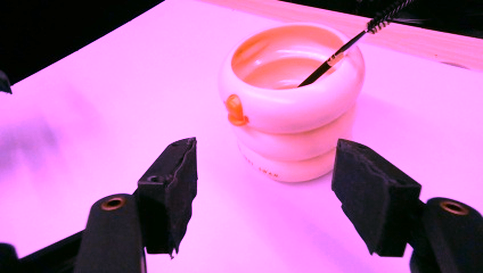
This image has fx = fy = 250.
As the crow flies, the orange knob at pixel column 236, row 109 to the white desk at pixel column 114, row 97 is 27.4 cm.
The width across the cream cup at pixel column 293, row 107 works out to 8.9 cm.
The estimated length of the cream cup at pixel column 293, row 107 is 12.7 cm.
